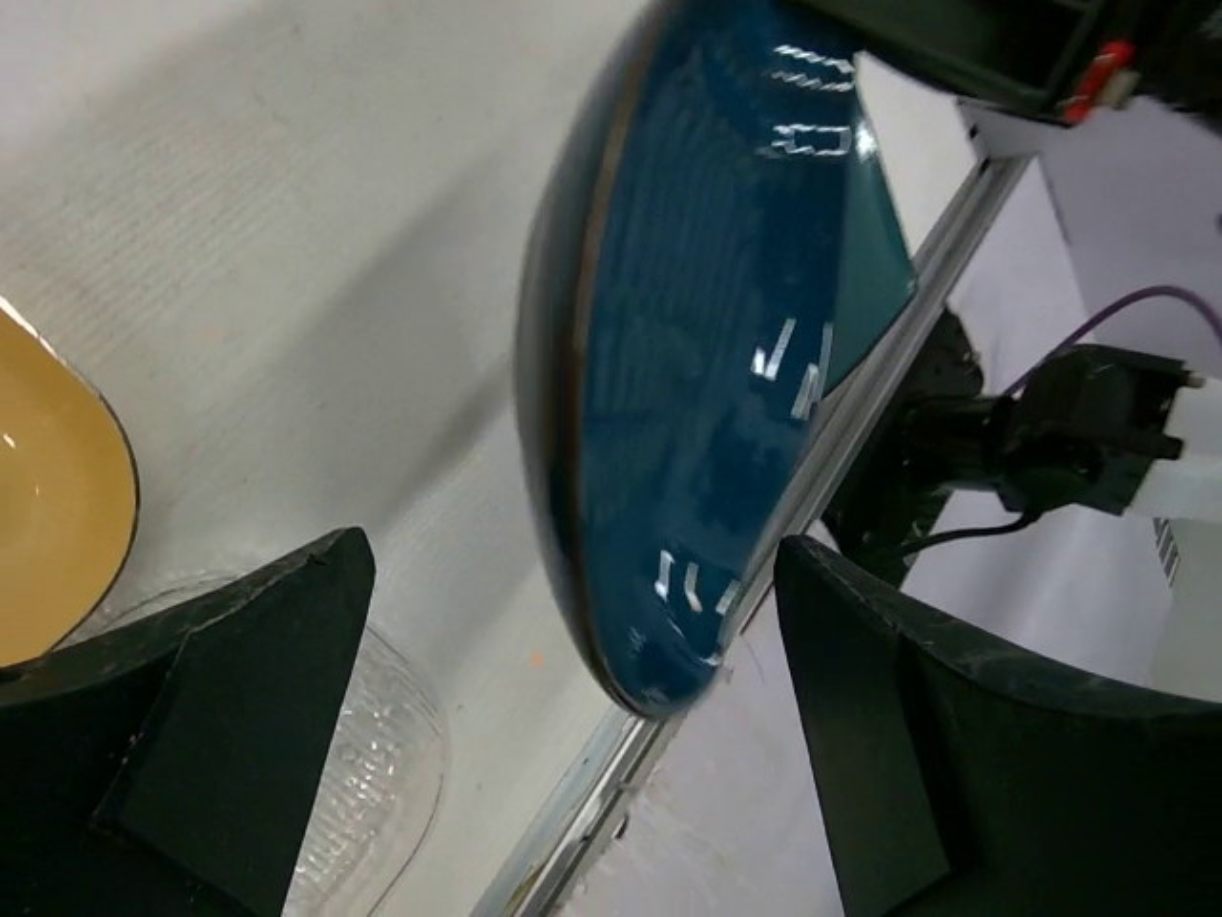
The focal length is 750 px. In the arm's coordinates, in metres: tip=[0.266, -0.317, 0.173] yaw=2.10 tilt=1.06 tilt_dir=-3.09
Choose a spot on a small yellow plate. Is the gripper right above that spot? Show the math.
Small yellow plate: at (69, 491)
Spot straight below the gripper: (314, 511)
Offset right in the picture ≈ -0.076 m
Offset up in the picture ≈ 0.009 m
Picture right, in the arm's axes = (cos(yaw), sin(yaw)) = (cos(2.10), sin(2.10)) = (-0.505, 0.863)
Picture up, in the arm's axes = (-sin(yaw), cos(yaw)) = (-0.863, -0.505)
Move = offset right × picture right + offset up × picture up = -0.076 × (-0.505, 0.863) + 0.009 × (-0.863, -0.505) = (0.031, -0.070) m
Target = tip + move = (0.266, -0.317) + (0.031, -0.070) = (0.297, -0.387) m
Length of the move = √(0.031² + (-0.070)²) = 0.077 m
Lined up (within 0.02 m)? 0.077 ≥ 0.02, so no
